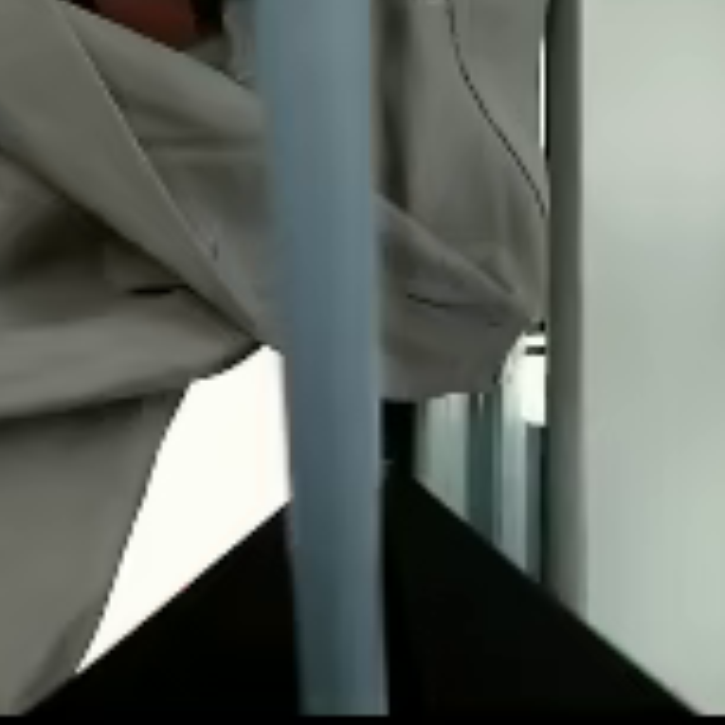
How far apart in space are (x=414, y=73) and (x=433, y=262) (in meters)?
0.05

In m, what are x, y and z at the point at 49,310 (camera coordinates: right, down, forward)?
(-0.068, -0.011, 0.245)

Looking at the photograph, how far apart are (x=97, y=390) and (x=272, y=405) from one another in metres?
0.04

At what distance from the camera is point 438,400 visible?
28.3cm

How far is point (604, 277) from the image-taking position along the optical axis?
30.5 cm

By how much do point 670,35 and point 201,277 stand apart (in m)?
0.16

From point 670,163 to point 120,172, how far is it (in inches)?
6.14

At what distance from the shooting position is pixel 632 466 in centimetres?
30.6

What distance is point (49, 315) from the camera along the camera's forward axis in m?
0.24

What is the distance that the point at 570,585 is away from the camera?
0.30m

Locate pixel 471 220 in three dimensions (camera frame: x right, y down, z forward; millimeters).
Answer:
(27, -35, 283)

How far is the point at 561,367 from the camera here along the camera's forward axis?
29.8cm

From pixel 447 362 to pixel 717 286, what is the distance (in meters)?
0.09

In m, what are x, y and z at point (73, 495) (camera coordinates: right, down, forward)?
(-0.062, 0.029, 0.245)

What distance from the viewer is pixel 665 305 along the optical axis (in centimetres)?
31.2

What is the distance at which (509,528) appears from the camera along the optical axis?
291 millimetres

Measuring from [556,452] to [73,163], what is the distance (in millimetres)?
142

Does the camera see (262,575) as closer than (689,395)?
Yes

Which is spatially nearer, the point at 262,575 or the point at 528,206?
the point at 262,575

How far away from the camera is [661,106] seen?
0.31 metres
